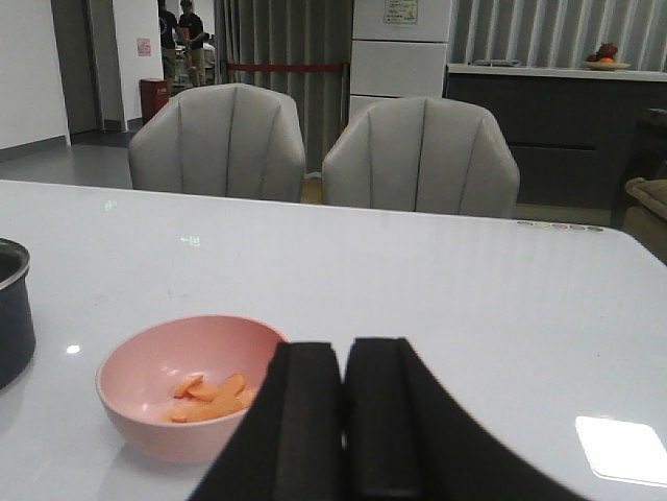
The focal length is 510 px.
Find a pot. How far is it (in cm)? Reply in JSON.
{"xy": [17, 334], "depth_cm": 41.9}
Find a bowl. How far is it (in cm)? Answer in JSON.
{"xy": [138, 378], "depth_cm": 39.1}
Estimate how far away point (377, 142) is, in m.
1.33
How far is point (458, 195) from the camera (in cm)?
130.3
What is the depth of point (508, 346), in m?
0.51
